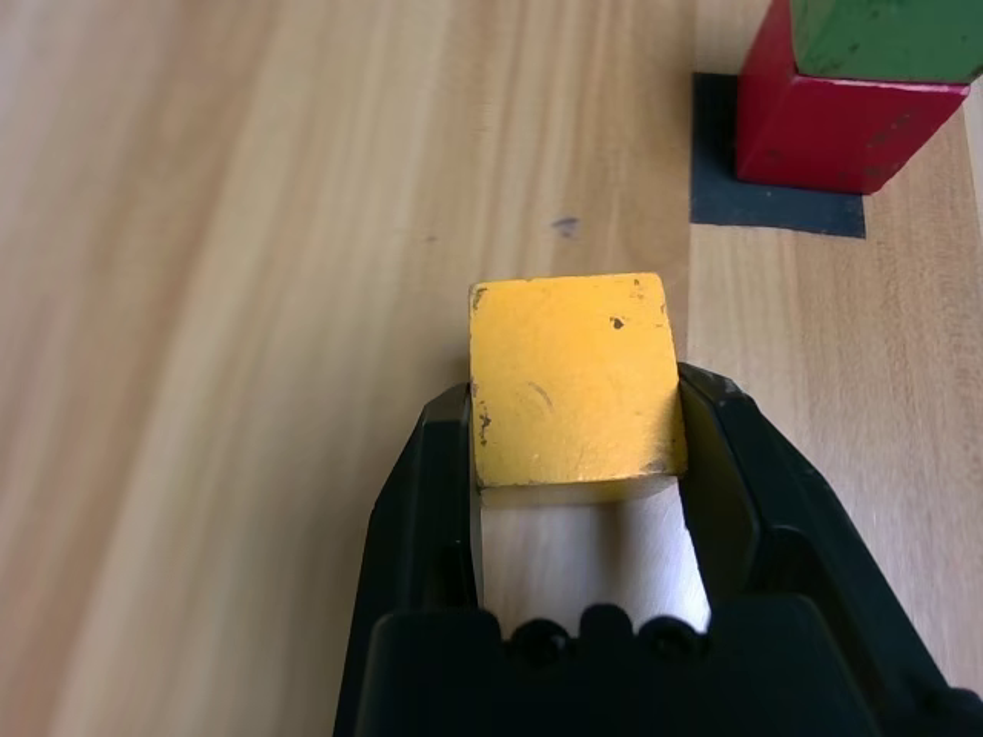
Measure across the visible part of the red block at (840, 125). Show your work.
True span ≈ 5.4 cm
Endpoints: (741, 78), (908, 157)
Apparent span = sqrt((908 - 741)^2 + (157 - 78)^2) = 185 px
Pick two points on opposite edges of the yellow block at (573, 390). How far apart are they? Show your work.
True span ≈ 3.9 cm
Endpoints: (472, 396), (677, 384)
Apparent span = sqrt((677 - 472)^2 + (396 - 384)^2) = 205 px
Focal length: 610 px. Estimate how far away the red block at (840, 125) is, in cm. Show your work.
Depth = focal length * true span / apparent span = 610 * 5.4 / 185 = 17.8 cm
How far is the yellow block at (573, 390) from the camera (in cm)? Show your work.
Depth = focal length * true span / apparent span = 610 * 3.9 / 205 = 11.6 cm
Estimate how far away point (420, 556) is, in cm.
8.0
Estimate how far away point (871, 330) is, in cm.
16.9
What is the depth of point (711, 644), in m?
0.06
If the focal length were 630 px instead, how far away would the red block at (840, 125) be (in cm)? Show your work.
Depth = focal length * true span / apparent span = 630 * 5.4 / 185 = 18.4 cm
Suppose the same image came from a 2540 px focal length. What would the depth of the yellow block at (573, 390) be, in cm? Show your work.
Depth = focal length * true span / apparent span = 2540 * 3.9 / 205 = 48.3 cm
